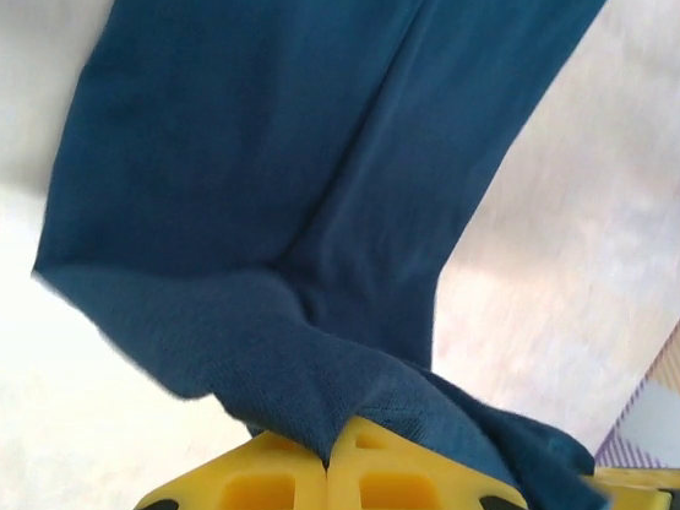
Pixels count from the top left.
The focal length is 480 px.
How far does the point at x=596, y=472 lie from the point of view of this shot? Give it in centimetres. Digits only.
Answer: 19.4
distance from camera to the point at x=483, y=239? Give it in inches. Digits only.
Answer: 11.8
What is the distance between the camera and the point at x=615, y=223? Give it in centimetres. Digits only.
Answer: 39.1
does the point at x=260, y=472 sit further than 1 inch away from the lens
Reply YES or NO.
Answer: YES
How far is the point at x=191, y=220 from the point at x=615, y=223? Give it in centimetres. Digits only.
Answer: 34.6
